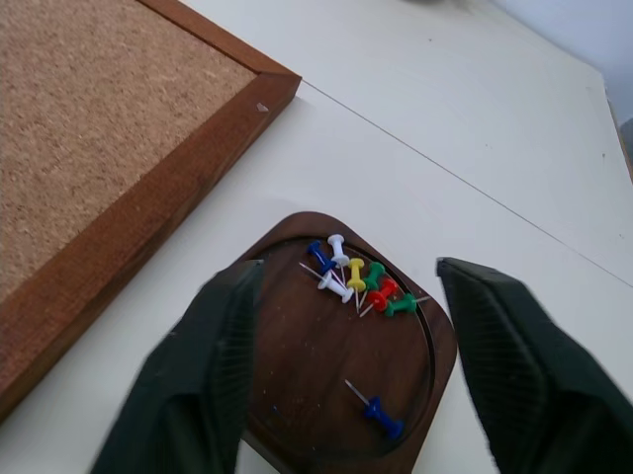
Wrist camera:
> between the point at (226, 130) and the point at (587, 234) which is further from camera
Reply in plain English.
When the point at (226, 130) and the point at (587, 234) are compared by camera distance, the farther is the point at (587, 234).
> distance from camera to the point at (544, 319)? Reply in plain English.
The point at (544, 319) appears at a camera distance of 0.069 metres.
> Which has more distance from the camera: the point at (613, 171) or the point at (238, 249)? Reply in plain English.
Of the point at (238, 249) and the point at (613, 171), the more distant from the viewpoint is the point at (613, 171).
